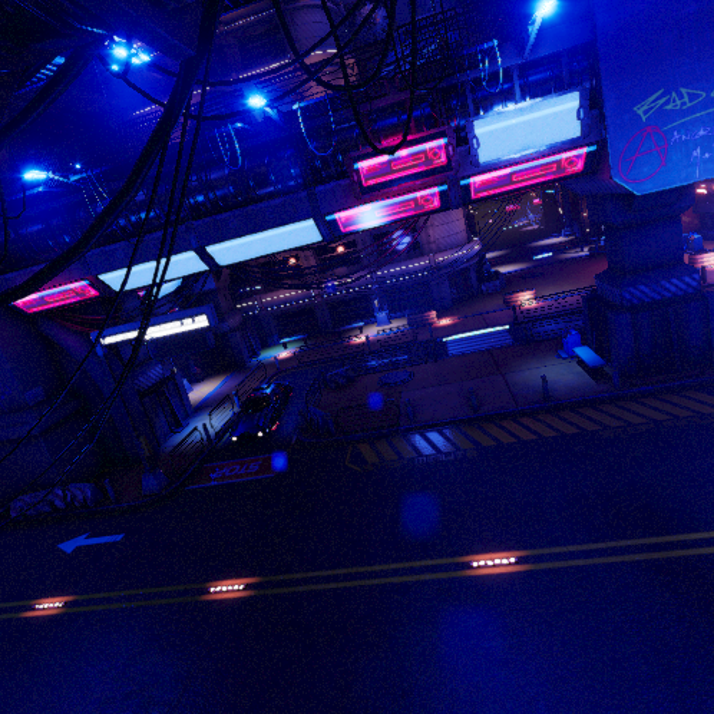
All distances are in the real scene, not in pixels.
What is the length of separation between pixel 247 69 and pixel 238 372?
24.2m

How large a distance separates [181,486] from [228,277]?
21.8m

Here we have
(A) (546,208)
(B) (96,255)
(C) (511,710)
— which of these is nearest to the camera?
(C) (511,710)

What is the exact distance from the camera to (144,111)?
1474 inches

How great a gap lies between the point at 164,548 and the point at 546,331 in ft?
68.6

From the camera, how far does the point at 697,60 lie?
13563 mm

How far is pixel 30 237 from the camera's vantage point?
61.0 ft

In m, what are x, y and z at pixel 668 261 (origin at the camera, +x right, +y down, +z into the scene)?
(12.48, -3.87, 18.44)

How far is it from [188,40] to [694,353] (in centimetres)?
2183

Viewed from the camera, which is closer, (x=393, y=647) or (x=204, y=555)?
(x=393, y=647)

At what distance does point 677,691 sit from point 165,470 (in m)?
19.7

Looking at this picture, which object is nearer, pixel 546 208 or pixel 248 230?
pixel 248 230

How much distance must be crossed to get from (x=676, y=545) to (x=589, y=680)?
14.0ft

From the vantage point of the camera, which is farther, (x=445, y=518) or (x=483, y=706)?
(x=445, y=518)

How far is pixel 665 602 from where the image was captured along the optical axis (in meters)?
9.98

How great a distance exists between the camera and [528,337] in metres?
27.1

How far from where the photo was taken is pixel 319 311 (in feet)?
129

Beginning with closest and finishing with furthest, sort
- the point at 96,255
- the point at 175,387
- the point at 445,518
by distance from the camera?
the point at 445,518 < the point at 96,255 < the point at 175,387

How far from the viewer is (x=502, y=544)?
12.6 meters

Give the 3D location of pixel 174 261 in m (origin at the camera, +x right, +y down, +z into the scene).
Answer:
(-7.49, -3.93, 18.44)

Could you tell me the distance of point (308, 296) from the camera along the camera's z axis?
3826 cm

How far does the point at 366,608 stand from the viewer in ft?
38.4

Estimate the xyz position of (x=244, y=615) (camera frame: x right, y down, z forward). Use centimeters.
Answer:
(-299, 681, 1244)
